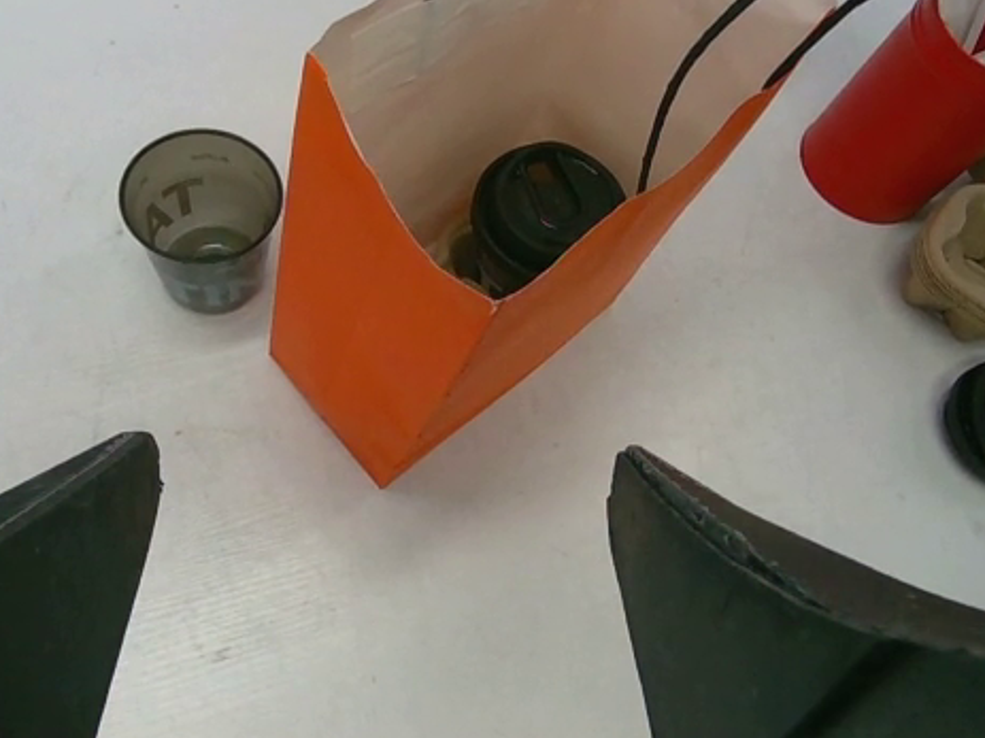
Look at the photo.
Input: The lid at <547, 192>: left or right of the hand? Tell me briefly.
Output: Right, that's it.
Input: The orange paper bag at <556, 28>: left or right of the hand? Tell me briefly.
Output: Right, that's it.
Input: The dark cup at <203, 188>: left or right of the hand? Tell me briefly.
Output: Left, that's it.
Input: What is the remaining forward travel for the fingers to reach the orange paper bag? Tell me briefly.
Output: Close to 314 millimetres.
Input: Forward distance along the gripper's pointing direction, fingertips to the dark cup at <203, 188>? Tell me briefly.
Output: About 317 millimetres, forward only.
